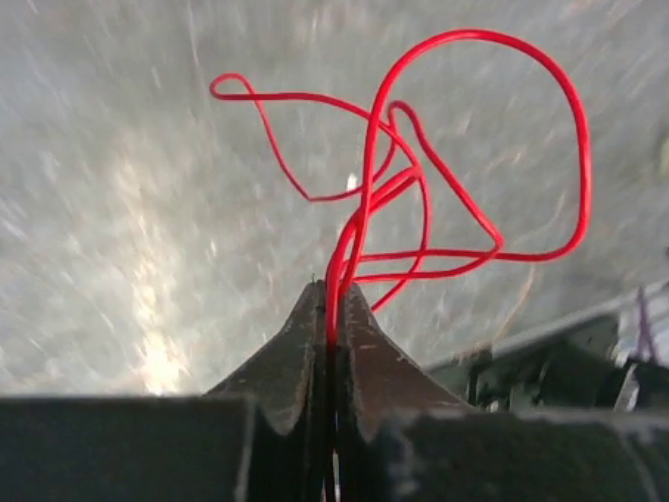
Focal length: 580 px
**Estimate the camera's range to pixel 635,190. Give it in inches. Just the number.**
21.7

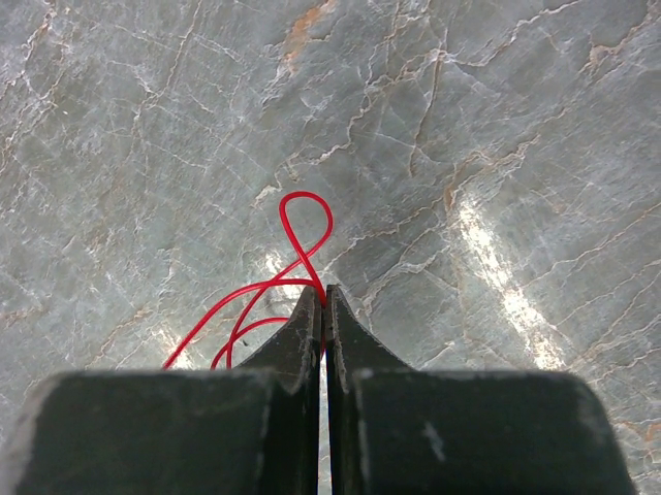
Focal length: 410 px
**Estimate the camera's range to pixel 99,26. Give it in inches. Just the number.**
6.9

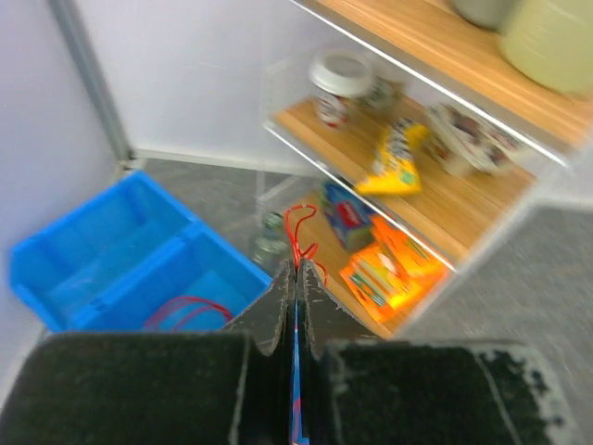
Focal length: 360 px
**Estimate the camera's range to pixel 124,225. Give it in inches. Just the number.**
23.9

